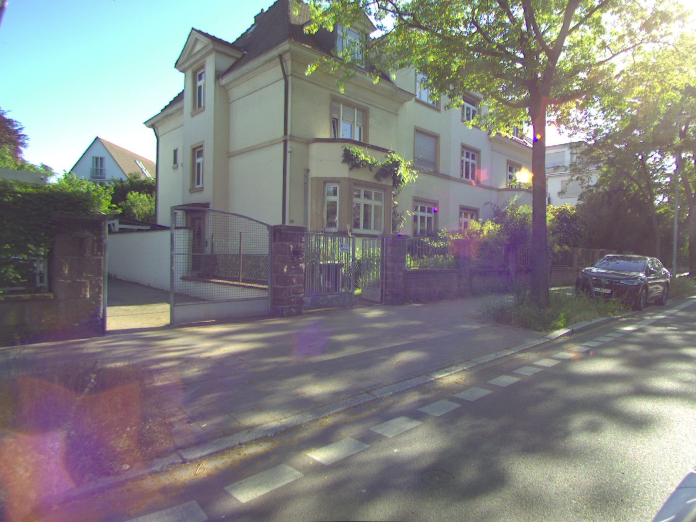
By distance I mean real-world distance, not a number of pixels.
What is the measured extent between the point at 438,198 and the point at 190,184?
11.5 meters

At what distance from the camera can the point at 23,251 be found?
5947mm

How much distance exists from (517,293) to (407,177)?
9.68 m

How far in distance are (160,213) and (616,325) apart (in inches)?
854

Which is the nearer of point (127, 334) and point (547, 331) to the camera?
point (127, 334)

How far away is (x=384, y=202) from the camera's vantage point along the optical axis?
16774mm

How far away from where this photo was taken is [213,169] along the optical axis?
695 inches

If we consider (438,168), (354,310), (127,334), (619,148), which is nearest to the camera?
(127,334)

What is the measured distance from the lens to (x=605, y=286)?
12964 millimetres

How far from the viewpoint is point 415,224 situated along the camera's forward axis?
76.4ft

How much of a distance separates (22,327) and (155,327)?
179 cm

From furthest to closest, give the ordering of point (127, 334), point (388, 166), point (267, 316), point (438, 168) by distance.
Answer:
point (438, 168) → point (388, 166) → point (267, 316) → point (127, 334)

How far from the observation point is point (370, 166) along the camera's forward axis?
1570cm

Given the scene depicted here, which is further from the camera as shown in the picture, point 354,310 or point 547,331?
point 354,310

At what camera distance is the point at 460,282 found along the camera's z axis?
44.2 ft

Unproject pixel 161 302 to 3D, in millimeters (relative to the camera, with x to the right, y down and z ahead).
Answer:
(-4388, 938, 10284)

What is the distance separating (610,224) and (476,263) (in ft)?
62.7

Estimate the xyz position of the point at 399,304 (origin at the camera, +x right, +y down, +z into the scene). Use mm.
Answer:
(1306, 1051, 10877)

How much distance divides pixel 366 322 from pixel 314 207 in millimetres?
7174

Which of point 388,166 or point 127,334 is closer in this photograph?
point 127,334

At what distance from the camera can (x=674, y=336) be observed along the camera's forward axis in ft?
26.6

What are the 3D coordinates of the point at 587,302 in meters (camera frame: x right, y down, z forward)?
(6.56, 1.09, 11.64)

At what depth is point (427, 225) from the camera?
2086 centimetres
